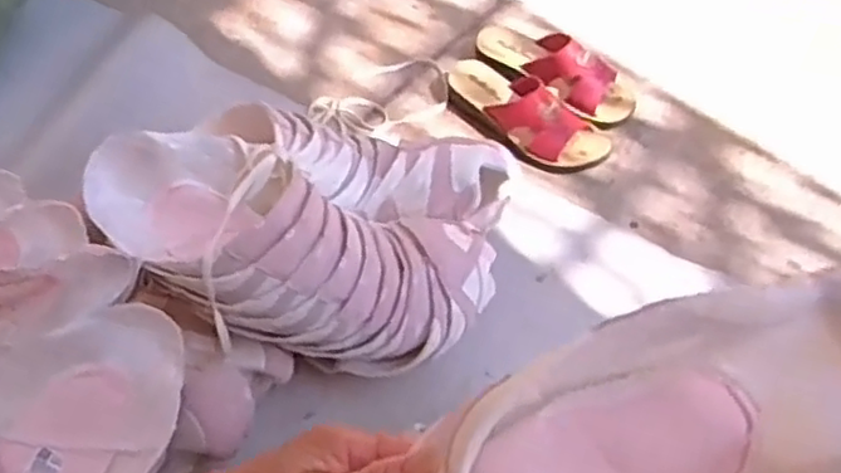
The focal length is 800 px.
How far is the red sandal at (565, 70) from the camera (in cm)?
105.4
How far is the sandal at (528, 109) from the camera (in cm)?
101.8
